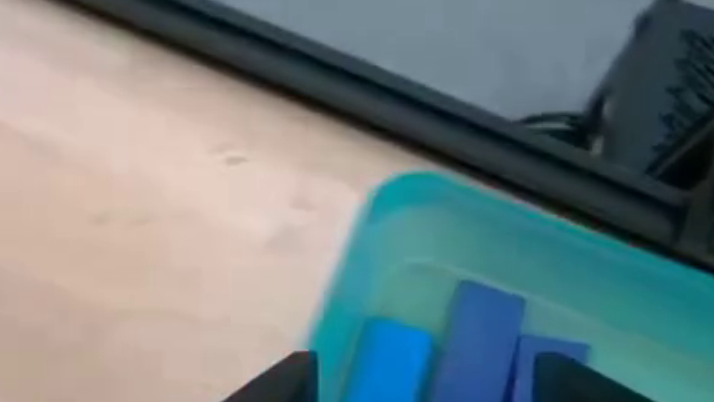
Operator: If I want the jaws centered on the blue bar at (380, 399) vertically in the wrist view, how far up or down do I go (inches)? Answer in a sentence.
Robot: Relative to where the jaws point in the wrist view, the blue bar at (380, 399) is 2.2 inches down.
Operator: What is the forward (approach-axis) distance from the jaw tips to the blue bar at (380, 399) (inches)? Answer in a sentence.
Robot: Ignoring sideways offset, the blue bar at (380, 399) is ahead of the fingertips along the gripper's axis by 3.1 inches.
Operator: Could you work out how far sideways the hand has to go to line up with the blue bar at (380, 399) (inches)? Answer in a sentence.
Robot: Taken left-right from the claw, the blue bar at (380, 399) is located 0.3 inches left.
